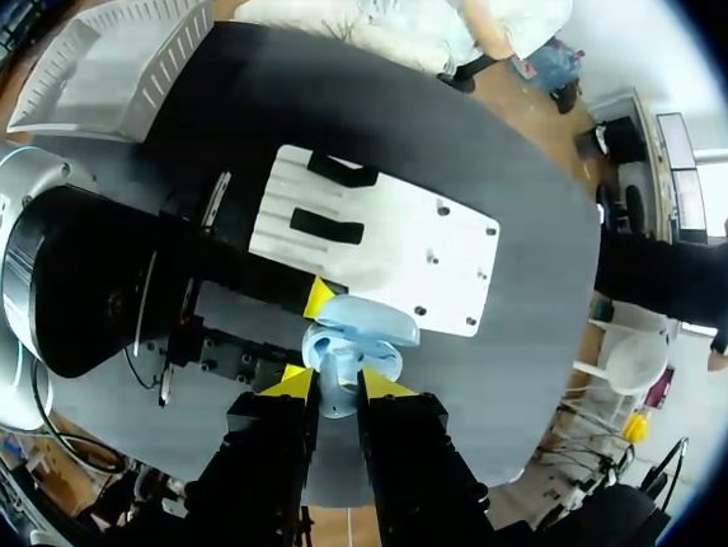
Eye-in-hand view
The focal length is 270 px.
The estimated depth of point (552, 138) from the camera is 1.38 metres.
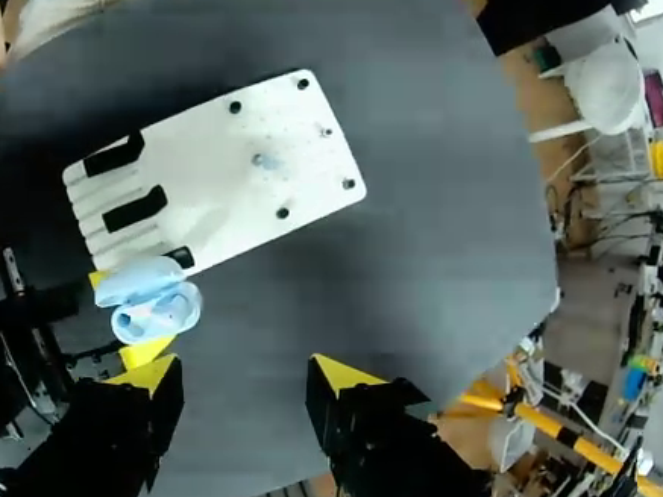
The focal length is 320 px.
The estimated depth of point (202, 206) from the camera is 0.30 metres.
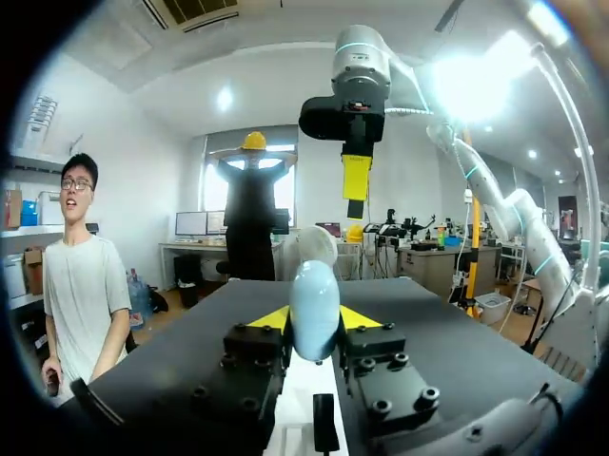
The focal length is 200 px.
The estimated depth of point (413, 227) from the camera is 1.72 metres.
